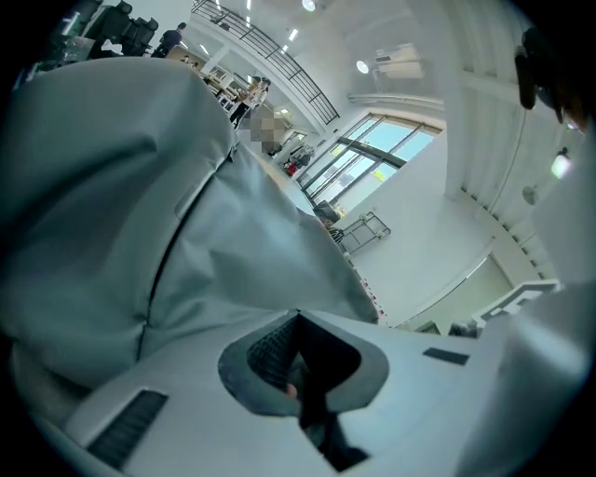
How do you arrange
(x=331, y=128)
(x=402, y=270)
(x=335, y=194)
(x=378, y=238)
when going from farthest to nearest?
(x=331, y=128) > (x=335, y=194) > (x=378, y=238) > (x=402, y=270)

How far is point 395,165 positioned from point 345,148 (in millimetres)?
2163

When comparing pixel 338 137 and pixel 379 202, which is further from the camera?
pixel 338 137

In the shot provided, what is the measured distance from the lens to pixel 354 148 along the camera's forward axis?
4167 mm

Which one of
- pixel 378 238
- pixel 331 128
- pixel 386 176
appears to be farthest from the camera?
pixel 331 128

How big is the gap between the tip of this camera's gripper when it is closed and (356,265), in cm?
278.2

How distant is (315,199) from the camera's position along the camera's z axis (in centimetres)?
460.5

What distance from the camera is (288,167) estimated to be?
5.63 metres

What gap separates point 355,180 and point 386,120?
295.9 centimetres

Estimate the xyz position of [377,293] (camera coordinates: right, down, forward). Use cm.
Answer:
(141.3, 95.3, 215.9)

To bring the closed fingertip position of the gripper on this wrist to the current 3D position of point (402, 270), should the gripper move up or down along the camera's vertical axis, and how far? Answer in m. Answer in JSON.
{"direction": "down", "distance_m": 0.477}

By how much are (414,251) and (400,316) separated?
111.0cm

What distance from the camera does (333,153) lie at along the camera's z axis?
4813mm

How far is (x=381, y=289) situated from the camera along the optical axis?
2.14m

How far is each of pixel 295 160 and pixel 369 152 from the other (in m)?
2.92

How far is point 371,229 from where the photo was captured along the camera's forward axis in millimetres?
2586

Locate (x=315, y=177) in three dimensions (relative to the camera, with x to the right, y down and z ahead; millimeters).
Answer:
(699, -2321, 4970)

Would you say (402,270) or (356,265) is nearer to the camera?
(402,270)

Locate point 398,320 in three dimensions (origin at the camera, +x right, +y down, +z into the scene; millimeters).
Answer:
(1631, 1298, 1780)

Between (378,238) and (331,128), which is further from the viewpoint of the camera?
(331,128)

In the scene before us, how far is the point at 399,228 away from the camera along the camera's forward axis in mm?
2264

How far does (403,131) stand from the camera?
3.03 m

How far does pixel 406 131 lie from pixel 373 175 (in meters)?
1.97

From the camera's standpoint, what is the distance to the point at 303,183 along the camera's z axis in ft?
17.58

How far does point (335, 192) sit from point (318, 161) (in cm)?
206.8

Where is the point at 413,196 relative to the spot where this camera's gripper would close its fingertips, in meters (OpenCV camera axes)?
(2.311, -0.911, 2.124)
